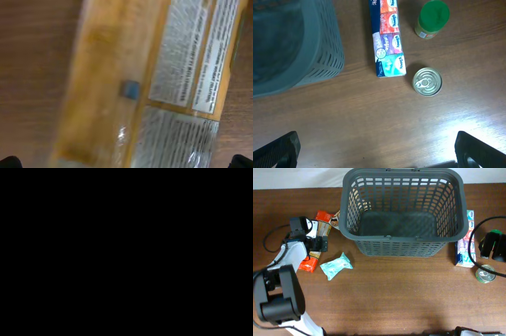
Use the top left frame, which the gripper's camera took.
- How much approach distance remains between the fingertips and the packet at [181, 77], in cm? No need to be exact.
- Looks like 2 centimeters.
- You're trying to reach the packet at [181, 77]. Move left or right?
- Confirmed: right.
